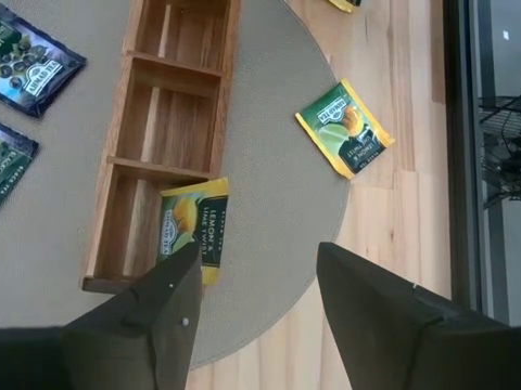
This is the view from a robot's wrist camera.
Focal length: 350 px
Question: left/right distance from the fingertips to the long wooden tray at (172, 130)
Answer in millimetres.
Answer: 59 millimetres left

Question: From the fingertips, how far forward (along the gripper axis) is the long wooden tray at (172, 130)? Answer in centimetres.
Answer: approximately 18.8 centimetres

